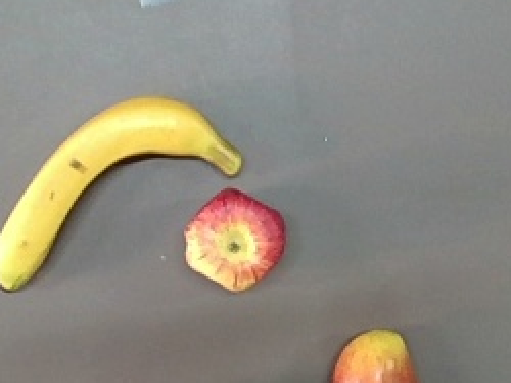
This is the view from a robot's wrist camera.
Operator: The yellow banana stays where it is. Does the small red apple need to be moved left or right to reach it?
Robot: Left
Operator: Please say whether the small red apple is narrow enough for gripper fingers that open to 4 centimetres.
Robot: No
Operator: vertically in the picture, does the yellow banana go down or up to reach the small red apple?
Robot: Down
